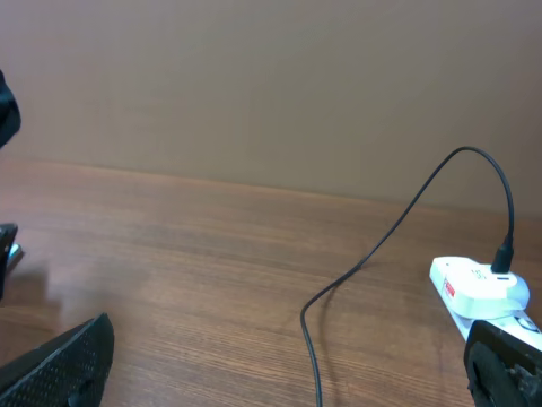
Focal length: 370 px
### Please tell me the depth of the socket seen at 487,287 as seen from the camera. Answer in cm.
31.9 cm.

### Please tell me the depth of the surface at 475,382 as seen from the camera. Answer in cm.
8.8 cm.

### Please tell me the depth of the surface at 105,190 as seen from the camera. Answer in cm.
63.8 cm.

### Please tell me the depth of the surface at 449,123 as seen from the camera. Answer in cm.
52.4 cm.

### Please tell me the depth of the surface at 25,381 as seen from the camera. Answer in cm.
6.7 cm.

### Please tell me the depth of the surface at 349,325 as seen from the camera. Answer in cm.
35.5 cm.

